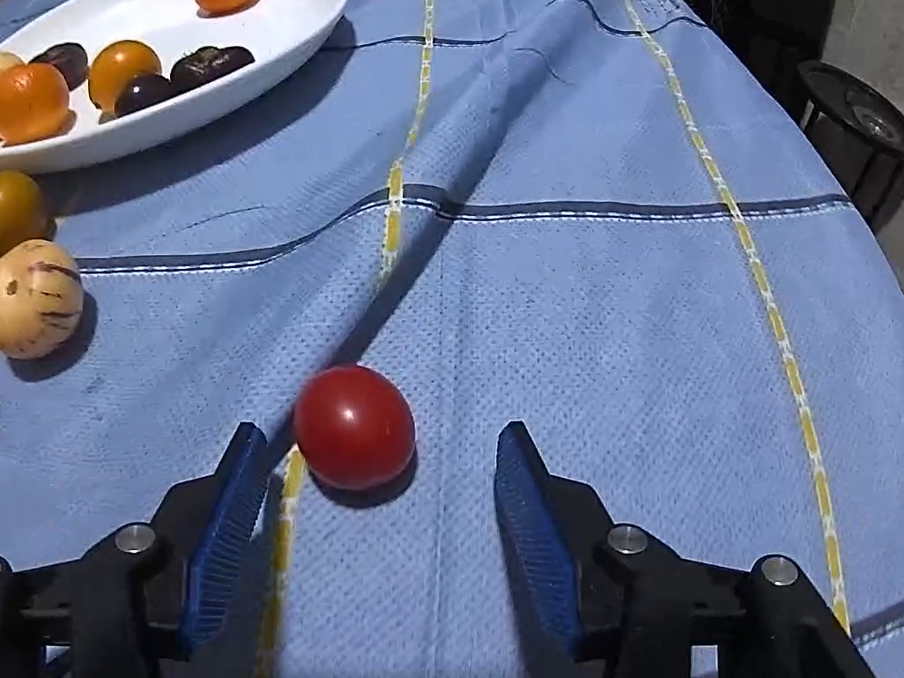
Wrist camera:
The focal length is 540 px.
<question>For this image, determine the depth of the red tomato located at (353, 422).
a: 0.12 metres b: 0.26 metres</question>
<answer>a: 0.12 metres</answer>
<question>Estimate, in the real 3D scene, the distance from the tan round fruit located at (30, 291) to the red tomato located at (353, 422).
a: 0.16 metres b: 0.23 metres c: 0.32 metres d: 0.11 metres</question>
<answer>d: 0.11 metres</answer>
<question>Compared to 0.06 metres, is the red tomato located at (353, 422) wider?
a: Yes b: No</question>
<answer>b: No</answer>
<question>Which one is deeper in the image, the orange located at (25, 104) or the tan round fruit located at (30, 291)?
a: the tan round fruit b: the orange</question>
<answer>b: the orange</answer>
